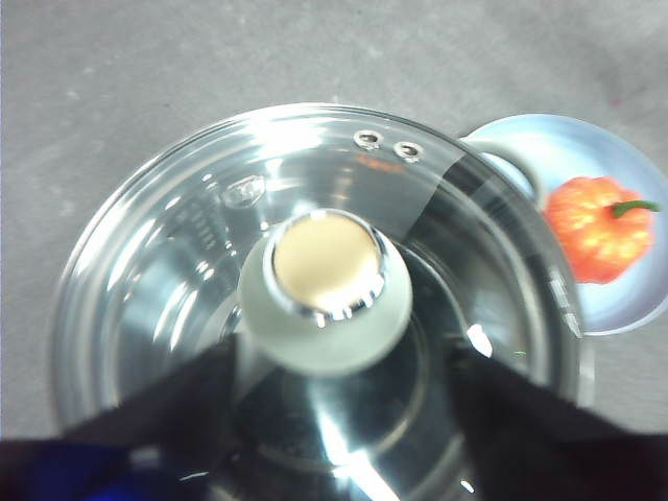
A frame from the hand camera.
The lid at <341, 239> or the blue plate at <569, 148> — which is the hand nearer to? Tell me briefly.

The lid is nearer.

